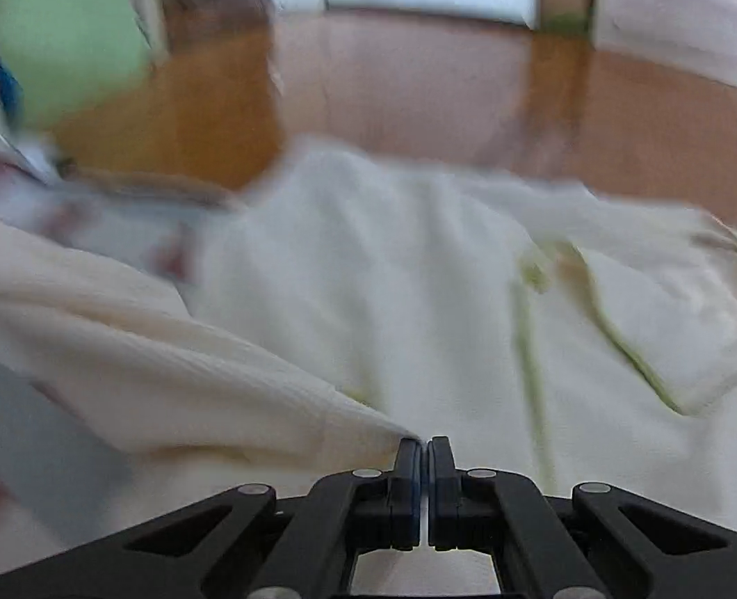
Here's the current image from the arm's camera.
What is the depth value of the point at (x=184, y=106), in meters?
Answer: 0.658 meters
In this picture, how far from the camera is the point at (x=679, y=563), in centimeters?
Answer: 5.4 centimeters
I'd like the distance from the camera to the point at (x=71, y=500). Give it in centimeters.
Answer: 21.1 centimeters
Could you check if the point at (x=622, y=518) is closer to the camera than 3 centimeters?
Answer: Nope
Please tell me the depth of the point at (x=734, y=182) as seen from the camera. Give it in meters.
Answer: 0.442 meters
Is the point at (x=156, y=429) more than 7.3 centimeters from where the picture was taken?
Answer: Yep
